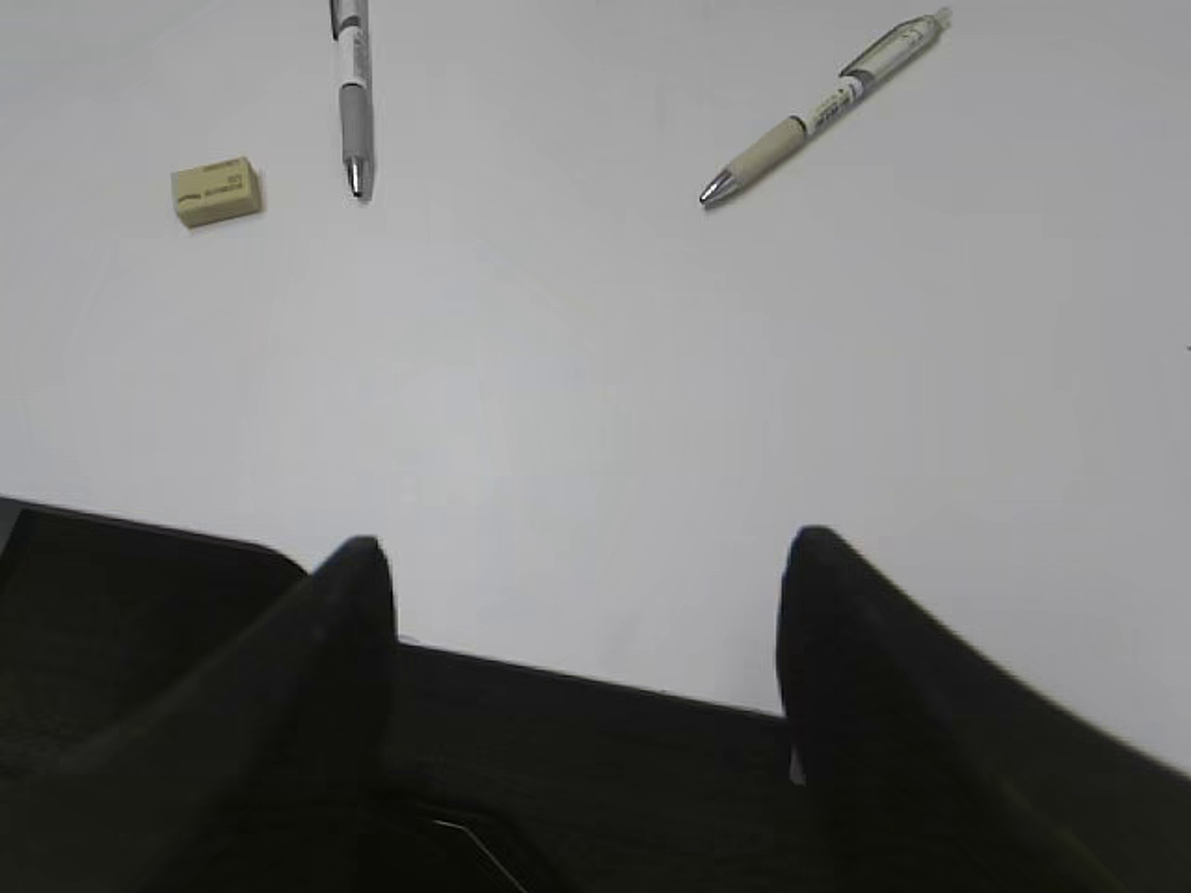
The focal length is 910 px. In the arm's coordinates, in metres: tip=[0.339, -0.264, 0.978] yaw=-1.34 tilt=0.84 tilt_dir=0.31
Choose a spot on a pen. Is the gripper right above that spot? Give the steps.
Pen: pixel (920, 32)
Going straight down, the gripper lands at: (651, 781)
Gap right in the image ≈ 0.132 m
Gap up in the image ≈ 0.281 m
Image right, in the arm's axes = (cos(yaw), sin(yaw)) = (cos(-1.34), sin(-1.34)) = (0.229, -0.973)
Image up, in the arm's axes = (-sin(yaw), cos(yaw)) = (0.973, 0.229)
Move = gap right × image right + gap up × image up = 0.132 × (0.229, -0.973) + 0.281 × (0.973, 0.229) = (0.304, -0.064) m
Target = tip + move = (0.339, -0.264) + (0.304, -0.064) = (0.643, -0.328) m
Distance to move = √(0.304² + (-0.064)²) = 0.311 m
Lined up (within 0.02 m)? 0.311 ≥ 0.02, so no
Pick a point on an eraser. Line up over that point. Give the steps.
Eraser: pixel (220, 190)
Going straight down, the gripper lands at: (651, 781)
Gap right in the image ≈ -0.163 m
Gap up in the image ≈ 0.210 m
Image right, in the arm's axes = (cos(yaw), sin(yaw)) = (cos(-1.34), sin(-1.34)) = (0.229, -0.973)
Image up, in the arm's axes = (-sin(yaw), cos(yaw)) = (0.973, 0.229)
Move = gap right × image right + gap up × image up = -0.163 × (0.229, -0.973) + 0.210 × (0.973, 0.229) = (0.167, 0.207) m
Target = tip + move = (0.339, -0.264) + (0.167, 0.207) = (0.506, -0.057) m
Distance to move = √(0.167² + 0.207²) = 0.266 m
Lined up before moving (within 0.02 m)? 0.266 ≥ 0.02, so no
